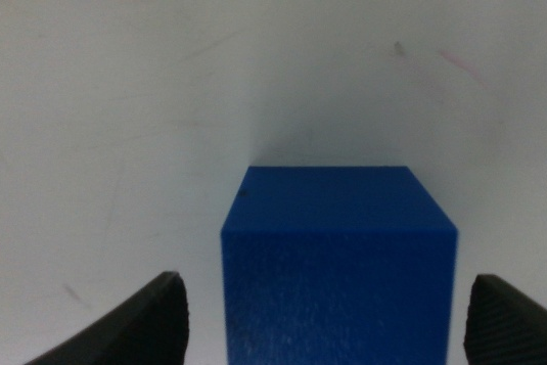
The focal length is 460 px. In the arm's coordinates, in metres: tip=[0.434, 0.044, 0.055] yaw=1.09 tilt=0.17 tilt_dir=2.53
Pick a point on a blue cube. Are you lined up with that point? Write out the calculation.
Blue cube: at (336, 255)
Where the gripper would land: (325, 311)
Offset right in the picture ~ 0.001 m
Offset up in the picture ~ 0.021 m
Picture right, in the arm's axes = (cos(yaw), sin(yaw)) = (cos(1.09), sin(1.09)) = (0.462, 0.887)
Picture up, in the arm's axes = (-sin(yaw), cos(yaw)) = (-0.887, 0.462)
Move = offset right * picture right + offset up * picture up = 0.001 * (0.462, 0.887) + 0.021 * (-0.887, 0.462) = (-0.018, 0.011) m
Goal = tip + move = (0.434, 0.044) + (-0.018, 0.011) = (0.416, 0.055) m
Distance to move = sqrt((-0.018)**2 + 0.011**2) = 0.021 m
Lined up (within 0.02 m)? 0.021 >= 0.02, so no
